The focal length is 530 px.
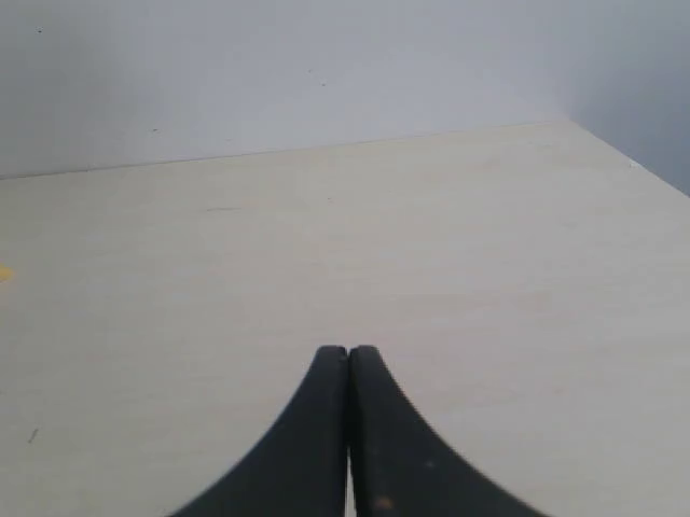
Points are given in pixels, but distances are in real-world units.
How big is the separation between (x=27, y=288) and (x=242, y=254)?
17.5 cm

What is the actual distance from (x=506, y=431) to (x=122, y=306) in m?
0.297

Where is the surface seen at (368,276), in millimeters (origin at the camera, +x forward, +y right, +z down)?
(440, 21, 32)

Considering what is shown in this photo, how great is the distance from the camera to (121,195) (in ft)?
1.916

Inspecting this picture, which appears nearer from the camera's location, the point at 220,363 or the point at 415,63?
the point at 220,363

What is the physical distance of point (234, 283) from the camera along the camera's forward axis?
44.1 centimetres

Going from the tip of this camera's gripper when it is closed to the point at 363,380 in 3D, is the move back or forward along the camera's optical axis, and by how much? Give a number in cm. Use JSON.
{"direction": "back", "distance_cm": 2.3}

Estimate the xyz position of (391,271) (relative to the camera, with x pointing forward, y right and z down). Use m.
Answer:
(0.442, 0.041, 0.029)

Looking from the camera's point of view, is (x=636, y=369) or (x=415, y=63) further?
(x=415, y=63)

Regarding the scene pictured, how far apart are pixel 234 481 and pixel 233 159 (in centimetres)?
61.1

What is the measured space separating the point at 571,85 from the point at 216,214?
46.2 centimetres

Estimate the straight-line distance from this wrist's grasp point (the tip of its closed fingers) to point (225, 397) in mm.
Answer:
243

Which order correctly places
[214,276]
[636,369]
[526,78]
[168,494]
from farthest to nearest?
1. [526,78]
2. [214,276]
3. [636,369]
4. [168,494]

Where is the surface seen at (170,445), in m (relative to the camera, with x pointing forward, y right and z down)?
(0.313, -0.100, 0.121)

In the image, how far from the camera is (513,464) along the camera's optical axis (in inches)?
11.39

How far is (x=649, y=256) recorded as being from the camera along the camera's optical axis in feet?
1.444

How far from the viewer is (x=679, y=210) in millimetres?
501

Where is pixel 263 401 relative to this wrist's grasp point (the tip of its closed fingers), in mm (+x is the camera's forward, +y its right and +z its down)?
(216, -52, 69)

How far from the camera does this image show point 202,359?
369mm

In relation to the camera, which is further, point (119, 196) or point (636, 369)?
point (119, 196)

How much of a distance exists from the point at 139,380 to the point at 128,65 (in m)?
0.384

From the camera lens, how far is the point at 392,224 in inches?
19.98

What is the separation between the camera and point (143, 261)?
47.4 cm

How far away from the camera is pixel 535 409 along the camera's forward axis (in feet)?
1.045

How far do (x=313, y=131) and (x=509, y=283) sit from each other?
1.108ft

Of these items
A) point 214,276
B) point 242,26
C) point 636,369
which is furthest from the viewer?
point 242,26

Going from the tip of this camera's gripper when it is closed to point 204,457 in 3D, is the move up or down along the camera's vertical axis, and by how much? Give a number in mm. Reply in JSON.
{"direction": "down", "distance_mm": 91}
